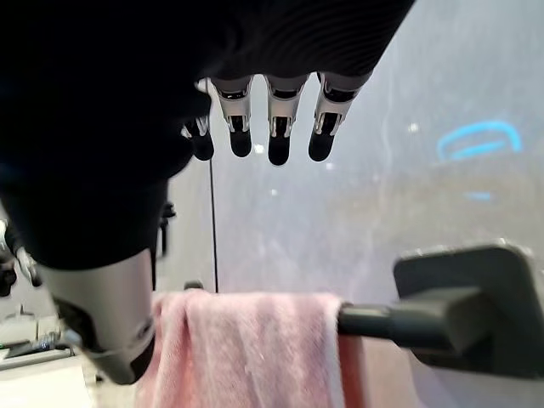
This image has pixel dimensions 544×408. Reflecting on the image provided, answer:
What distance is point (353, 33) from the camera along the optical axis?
0.072 metres

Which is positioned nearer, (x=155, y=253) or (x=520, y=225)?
(x=155, y=253)

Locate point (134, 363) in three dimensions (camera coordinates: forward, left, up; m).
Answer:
(0.085, 0.039, -0.046)

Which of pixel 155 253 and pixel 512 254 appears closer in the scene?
pixel 155 253

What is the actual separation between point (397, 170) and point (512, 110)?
8.9 centimetres

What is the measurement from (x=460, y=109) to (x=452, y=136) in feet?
0.070

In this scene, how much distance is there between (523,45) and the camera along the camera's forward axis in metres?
0.181

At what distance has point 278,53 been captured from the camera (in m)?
0.075

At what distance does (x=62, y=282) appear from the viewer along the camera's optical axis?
6.6 cm

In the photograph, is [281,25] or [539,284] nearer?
[281,25]

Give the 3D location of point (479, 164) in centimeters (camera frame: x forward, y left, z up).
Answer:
(20.6, -16.9, 3.9)

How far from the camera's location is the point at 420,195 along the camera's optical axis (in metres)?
0.239

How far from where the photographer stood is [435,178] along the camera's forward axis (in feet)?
0.755

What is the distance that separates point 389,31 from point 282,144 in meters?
0.102

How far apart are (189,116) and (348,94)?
0.091 meters

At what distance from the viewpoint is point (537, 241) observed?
6.71 inches

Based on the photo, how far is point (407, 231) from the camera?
24.4 cm

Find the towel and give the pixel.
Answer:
[246,348]
